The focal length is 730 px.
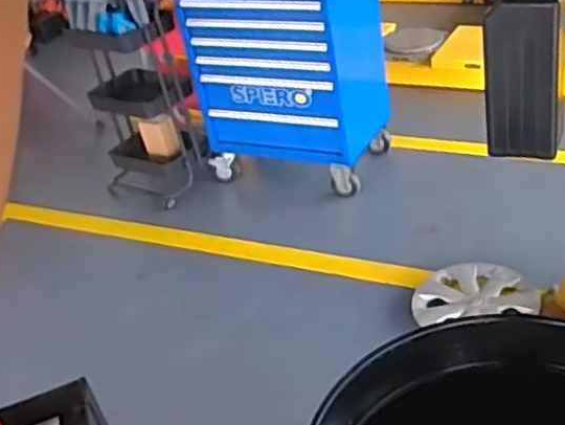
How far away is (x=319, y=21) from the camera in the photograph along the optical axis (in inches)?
108.39

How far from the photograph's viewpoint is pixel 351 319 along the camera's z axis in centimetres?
241.7

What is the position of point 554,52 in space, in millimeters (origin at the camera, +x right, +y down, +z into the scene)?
(663, -389, 1715)

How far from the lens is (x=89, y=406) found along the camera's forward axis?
1.136 m

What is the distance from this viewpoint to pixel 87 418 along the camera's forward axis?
112.5 cm

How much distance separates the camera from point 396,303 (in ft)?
7.939

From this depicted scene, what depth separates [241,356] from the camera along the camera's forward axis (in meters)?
2.447

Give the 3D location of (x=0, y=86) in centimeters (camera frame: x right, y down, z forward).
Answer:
(-7.4, -3.4, 20.6)

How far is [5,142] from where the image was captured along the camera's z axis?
21.7cm

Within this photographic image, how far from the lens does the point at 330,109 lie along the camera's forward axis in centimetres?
294.1

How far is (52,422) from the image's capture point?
45.13 inches

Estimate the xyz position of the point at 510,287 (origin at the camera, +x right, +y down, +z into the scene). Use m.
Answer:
(0.772, 0.254, 2.387)
